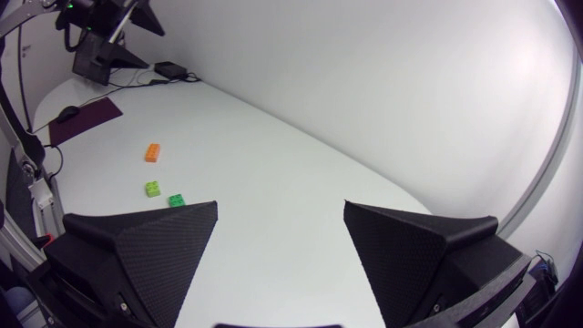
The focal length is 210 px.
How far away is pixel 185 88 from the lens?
0.943 m

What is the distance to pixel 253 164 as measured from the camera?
613 mm

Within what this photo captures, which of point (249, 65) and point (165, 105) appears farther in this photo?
point (249, 65)

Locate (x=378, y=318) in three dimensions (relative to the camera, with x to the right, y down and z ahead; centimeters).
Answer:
(19.8, 34.5, 29.6)

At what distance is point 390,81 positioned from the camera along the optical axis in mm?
619

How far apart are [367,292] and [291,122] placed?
0.717m

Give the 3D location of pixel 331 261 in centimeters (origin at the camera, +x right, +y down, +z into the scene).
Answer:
(10.4, 23.8, 40.7)

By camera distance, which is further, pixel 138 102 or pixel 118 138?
pixel 138 102

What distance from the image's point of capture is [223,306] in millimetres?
275

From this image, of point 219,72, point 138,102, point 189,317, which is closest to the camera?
point 189,317

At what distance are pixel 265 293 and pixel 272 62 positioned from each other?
81.6 cm

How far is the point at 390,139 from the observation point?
2.302 ft

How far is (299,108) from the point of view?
850 millimetres

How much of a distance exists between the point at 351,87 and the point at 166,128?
0.676m

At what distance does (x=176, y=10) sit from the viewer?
960mm

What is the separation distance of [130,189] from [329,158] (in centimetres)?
64.7

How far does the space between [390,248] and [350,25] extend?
74.9 cm

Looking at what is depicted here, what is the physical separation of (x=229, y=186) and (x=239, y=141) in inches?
8.37

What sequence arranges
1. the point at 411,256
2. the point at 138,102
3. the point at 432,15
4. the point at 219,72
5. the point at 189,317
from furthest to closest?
the point at 219,72 → the point at 138,102 → the point at 432,15 → the point at 189,317 → the point at 411,256

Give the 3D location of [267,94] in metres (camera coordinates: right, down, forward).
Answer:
(-0.074, -0.264, 0.902)

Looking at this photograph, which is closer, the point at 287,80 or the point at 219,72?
the point at 287,80

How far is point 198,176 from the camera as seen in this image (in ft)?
1.678

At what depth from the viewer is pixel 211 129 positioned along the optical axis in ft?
2.299
